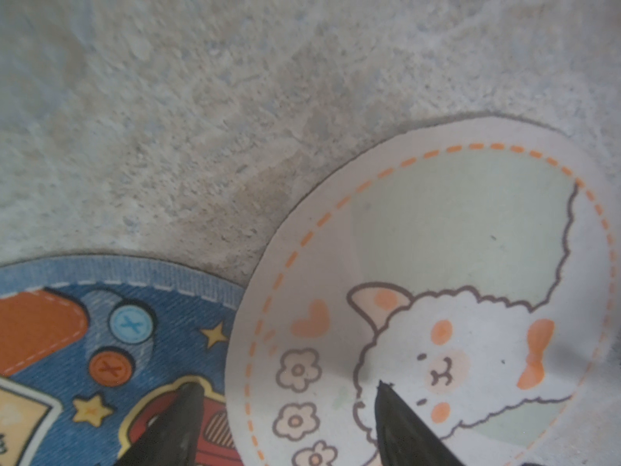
The alignment correction needed for the alpaca coaster @ [452, 242] in the end effector's frame is 5.7cm to the right and 4.5cm up.
The camera sees the alpaca coaster @ [452, 242] at a depth of 9.3cm.
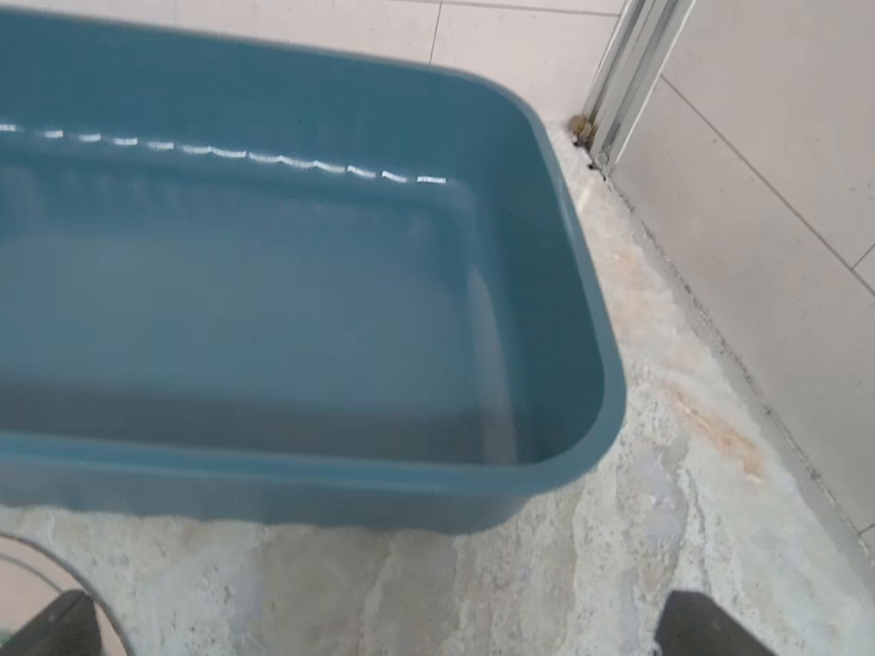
The camera sees the teal storage box @ [148, 274] at a depth of 29.8cm.
